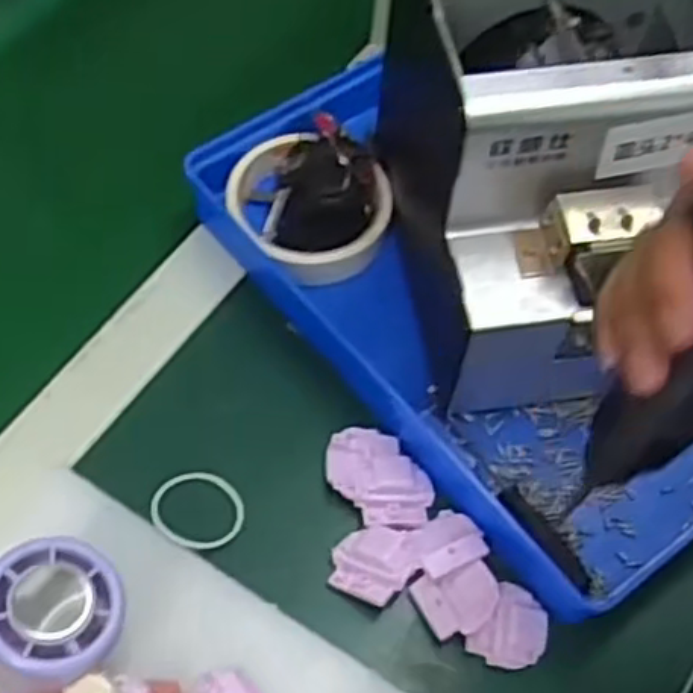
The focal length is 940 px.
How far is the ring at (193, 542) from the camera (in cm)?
45.3
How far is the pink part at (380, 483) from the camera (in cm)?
45.8
